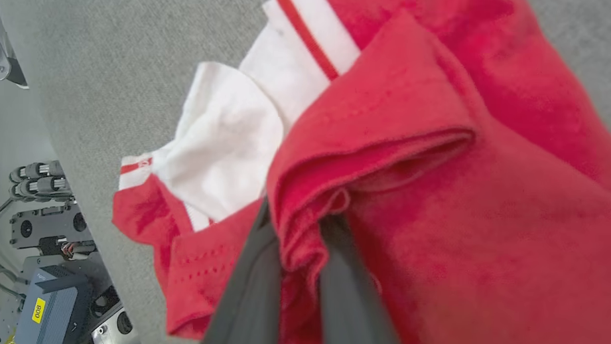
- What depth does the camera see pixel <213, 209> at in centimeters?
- Along the camera's viewing axis, pixel <213, 209> is 13.4 cm out.
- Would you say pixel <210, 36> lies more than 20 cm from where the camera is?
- No.
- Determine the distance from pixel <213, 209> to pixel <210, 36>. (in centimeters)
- Straight-line distance, pixel <213, 209> to pixel <210, 36>: 8.1 cm.
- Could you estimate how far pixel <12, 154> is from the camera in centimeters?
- The distance between the camera and pixel <12, 154> comes out to 74.3 cm.
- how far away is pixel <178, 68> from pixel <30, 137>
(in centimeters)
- The distance from pixel <30, 137> to pixel <178, 68> is 82.0 cm.
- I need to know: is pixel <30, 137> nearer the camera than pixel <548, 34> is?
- No.
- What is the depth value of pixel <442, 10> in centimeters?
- Pixel <442, 10> lies at roughly 10.4 cm from the camera.
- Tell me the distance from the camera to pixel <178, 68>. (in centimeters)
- Pixel <178, 68> lies at roughly 15.5 cm from the camera.
